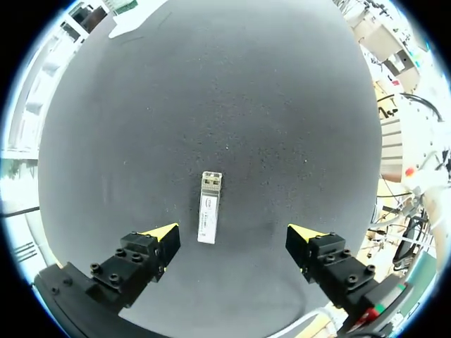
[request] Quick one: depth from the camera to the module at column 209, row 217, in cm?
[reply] 10.6
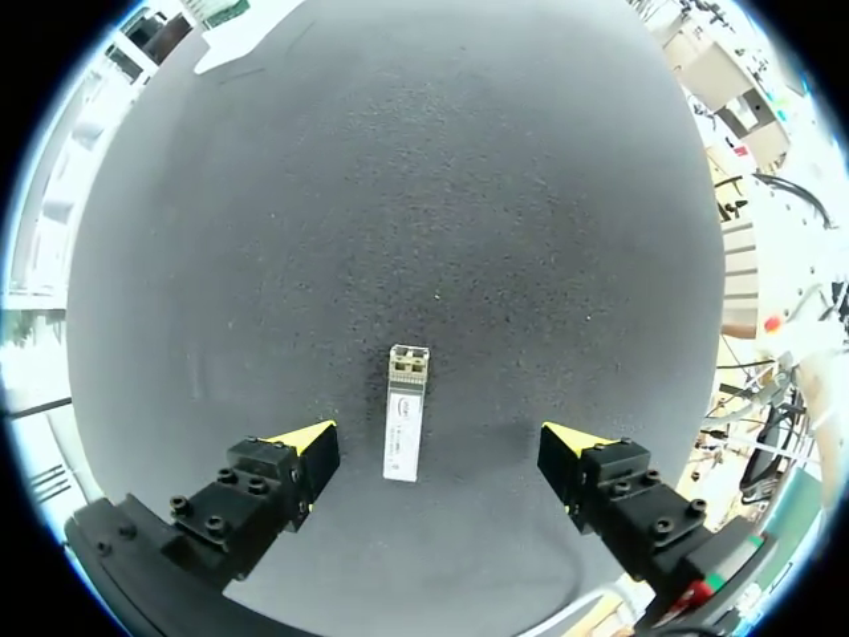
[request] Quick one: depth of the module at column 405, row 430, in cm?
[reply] 10.1
